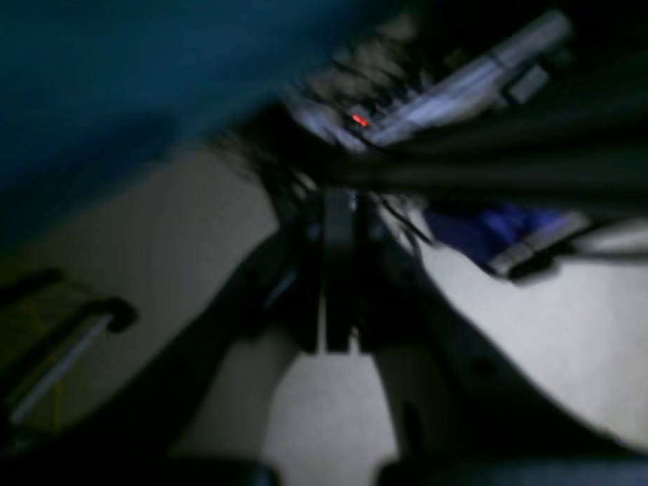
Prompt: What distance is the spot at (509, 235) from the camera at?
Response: 28.7 cm

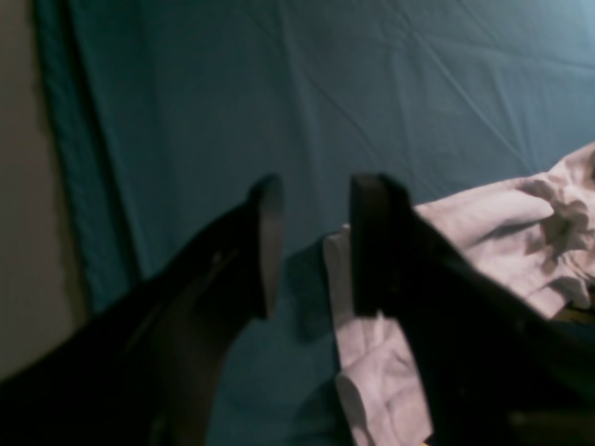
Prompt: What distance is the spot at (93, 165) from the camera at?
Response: 21.5 cm

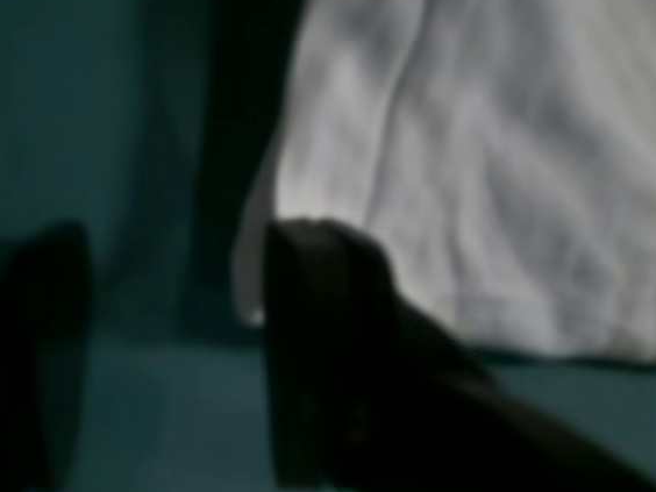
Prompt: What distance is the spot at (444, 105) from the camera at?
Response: 17.6 cm

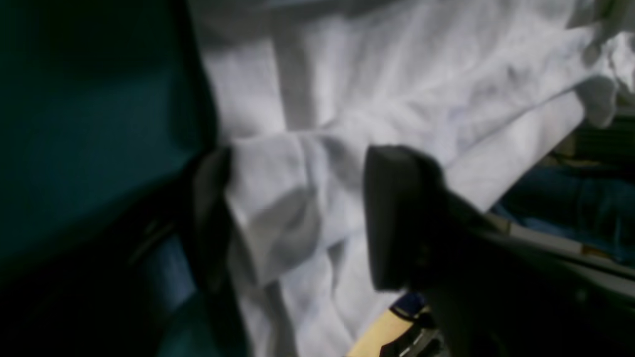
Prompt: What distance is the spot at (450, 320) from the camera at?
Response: 7.7 cm

